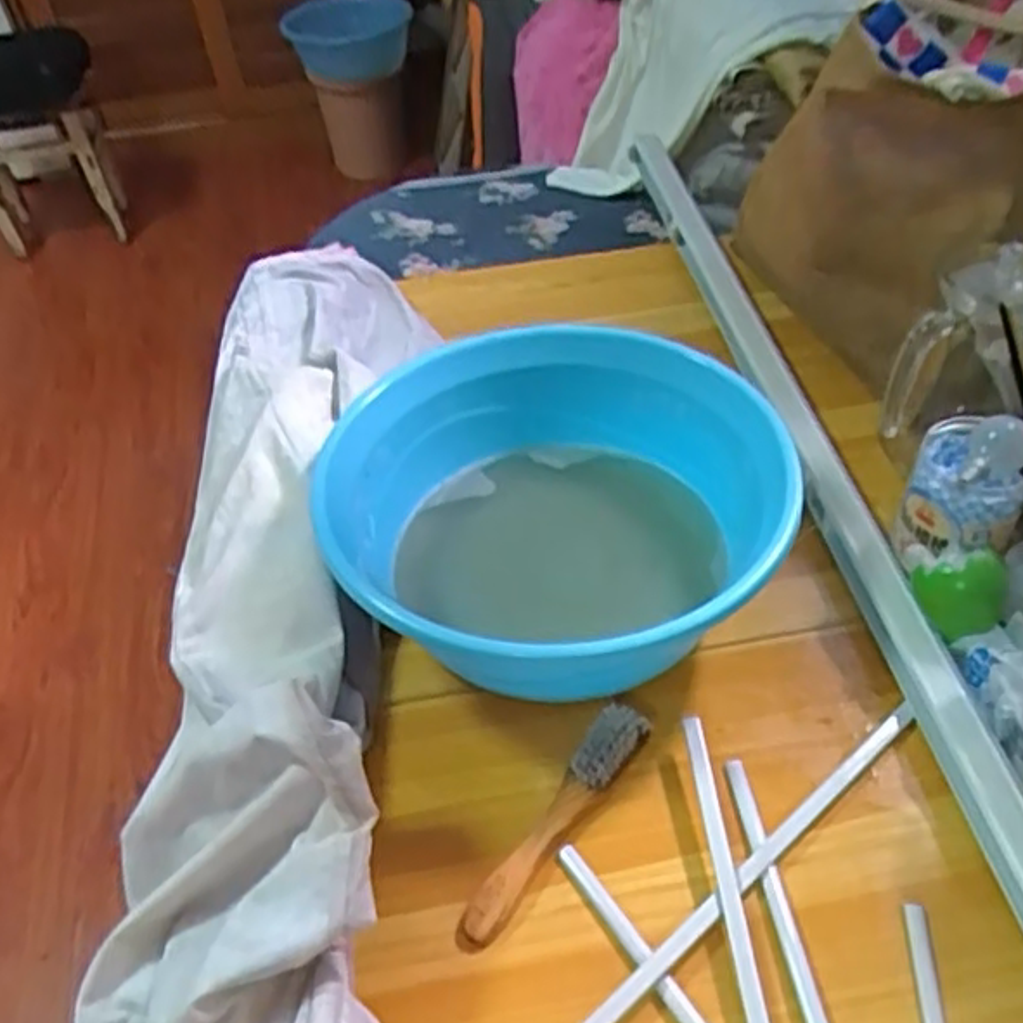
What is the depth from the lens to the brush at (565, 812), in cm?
68.6
